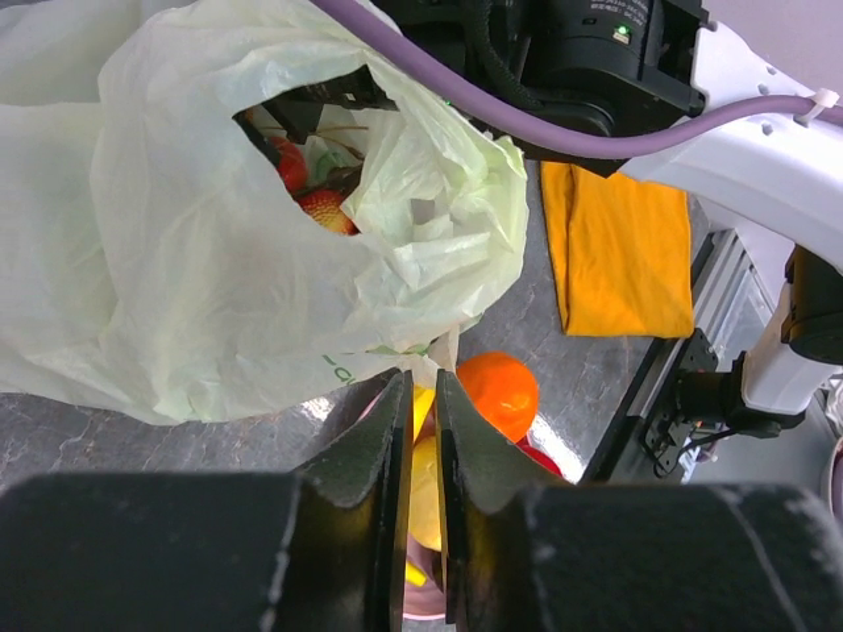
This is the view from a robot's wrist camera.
<question>How far should I advance the hand so its fingertips are level with the yellow fruit at 426,529? Tell me briefly.</question>
<answer>1.4 inches.</answer>
